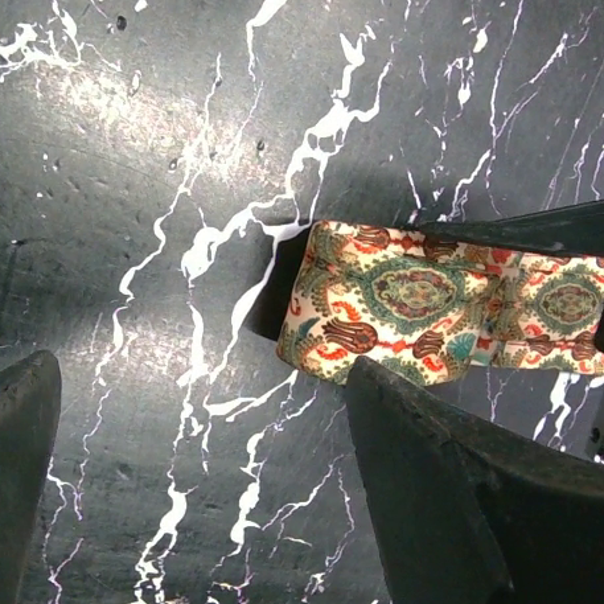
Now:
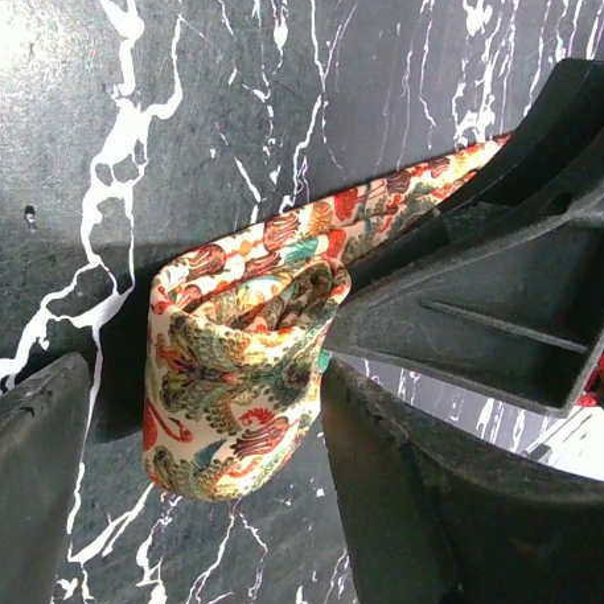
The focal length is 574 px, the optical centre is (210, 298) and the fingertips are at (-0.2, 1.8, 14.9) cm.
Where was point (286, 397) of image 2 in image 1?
[375, 308]
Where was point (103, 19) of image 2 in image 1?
[339, 48]
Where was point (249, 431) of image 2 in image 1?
[338, 319]
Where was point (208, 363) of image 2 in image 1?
[321, 254]
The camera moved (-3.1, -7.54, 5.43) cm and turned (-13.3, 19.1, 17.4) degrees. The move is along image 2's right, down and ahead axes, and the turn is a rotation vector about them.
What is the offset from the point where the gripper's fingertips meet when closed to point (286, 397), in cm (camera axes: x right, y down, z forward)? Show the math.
Same point in image 1: (375, 308)
Lens distortion: small
Corrected for the turn = (375, 308) rotated by (13.3, -19.1, -17.4) degrees = (158, 155)
Shift in y = 155 - 397 = -242 px
Pixels from centre = 155 - 298 = -143 px
Depth = (focal length × move down - pixels from centre × move ahead) / shift = (574 × (-7.54) - (-143) × 5.43) / (-242) = (-4327.96 - (-776.49)) / (-242) = -3551.47 / (-242) = 14.7 cm
Right of the camera = (x - centre x) × depth / focal length = (286 - 210) × 14.7 / 574 = 1.9 cm
Down from the camera = (y - centre y) × depth / focal length = (397 - 298) × 14.7 / 574 = 2.5 cm
Offset = (right, down, depth) - fingertips = (1.9, 2.5, 14.7) - (-0.2, 1.8, 14.9) = (2.1, 0.7, -0.2) cm
If I closed now, would that point be between the fingertips? maybe
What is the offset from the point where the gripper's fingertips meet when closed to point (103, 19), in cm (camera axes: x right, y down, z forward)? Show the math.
Same point in image 1: (339, 48)
Lens distortion: small
Corrected for the turn = (339, 48) rotated by (13.3, -19.1, -17.4) degrees = (36, -134)
Shift in y = -134 - 19 = -153 px
Pixels from centre = -134 - 298 = -432 px
Depth = (focal length × move down - pixels from centre × move ahead) / shift = (574 × (-7.54) - (-432) × 5.43) / (-153) = (-4327.96 - (-2345.76)) / (-153) = -1982.2 / (-153) = 13.0 cm
Right of the camera = (x - centre x) × depth / focal length = (103 - 210) × 13.0 / 574 = -2.4 cm
Down from the camera = (y - centre y) × depth / focal length = (19 - 298) × 13.0 / 574 = -6.3 cm
Offset = (right, down, depth) - fingertips = (-2.4, -6.3, 13.0) - (-0.2, 1.8, 14.9) = (-2.2, -8.1, -1.9) cm
If I closed now, would that point be between the fingertips? no
